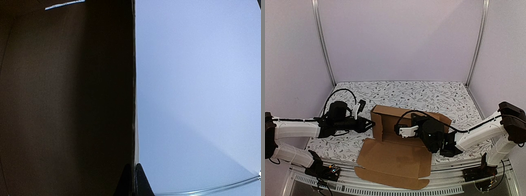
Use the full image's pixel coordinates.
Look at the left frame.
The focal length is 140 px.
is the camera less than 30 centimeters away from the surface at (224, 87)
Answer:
no
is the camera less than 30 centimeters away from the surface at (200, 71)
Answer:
no
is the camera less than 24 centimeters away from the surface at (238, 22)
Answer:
no
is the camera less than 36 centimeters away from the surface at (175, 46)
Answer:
no
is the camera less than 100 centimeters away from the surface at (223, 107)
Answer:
yes
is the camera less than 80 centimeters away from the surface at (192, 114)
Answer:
yes
